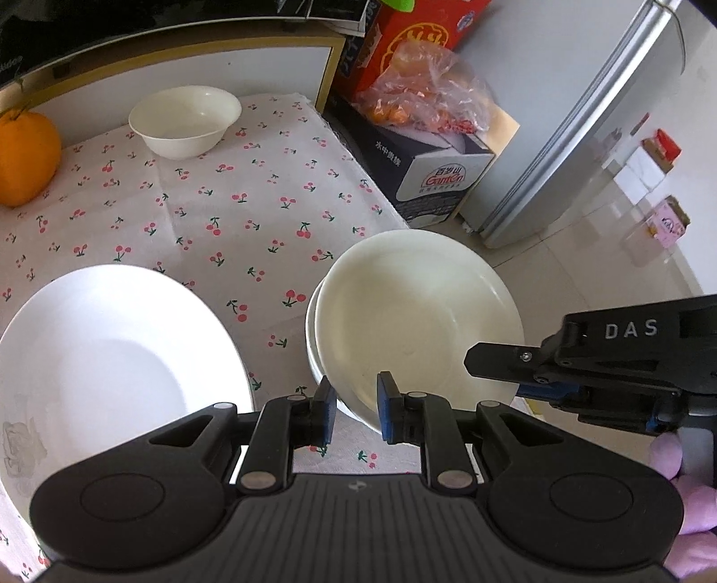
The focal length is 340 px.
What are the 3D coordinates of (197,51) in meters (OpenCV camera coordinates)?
(-0.184, -0.291, 0.270)

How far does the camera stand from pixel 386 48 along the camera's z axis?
0.47 metres

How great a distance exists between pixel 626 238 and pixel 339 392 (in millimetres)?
1954

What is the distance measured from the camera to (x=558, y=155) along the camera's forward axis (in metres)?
0.52

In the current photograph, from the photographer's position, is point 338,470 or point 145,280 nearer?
point 145,280

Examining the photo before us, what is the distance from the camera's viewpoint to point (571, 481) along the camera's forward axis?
0.05 meters

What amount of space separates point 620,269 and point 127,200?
5.407 ft

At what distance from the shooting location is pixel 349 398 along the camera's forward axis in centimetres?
14.4

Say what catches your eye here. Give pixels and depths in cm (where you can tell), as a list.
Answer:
- carton [430, 175]: 58.1 cm
- cream deep plate [417, 314]: 19.2 cm
- large white plate [112, 350]: 17.3 cm
- fridge [583, 112]: 43.5 cm
- white dish [313, 350]
- orange [23, 157]

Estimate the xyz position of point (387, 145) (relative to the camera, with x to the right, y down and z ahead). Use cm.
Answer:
(5.5, -27.6, 53.5)

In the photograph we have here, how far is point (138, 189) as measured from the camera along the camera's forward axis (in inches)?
9.58

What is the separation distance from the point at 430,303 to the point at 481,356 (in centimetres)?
5.1

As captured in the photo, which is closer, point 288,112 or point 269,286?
point 269,286

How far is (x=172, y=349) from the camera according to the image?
0.599 ft

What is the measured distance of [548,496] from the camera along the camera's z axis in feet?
0.16

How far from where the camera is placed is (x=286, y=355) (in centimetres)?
21.8

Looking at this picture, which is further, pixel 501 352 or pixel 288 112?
pixel 288 112

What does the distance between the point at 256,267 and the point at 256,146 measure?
154mm
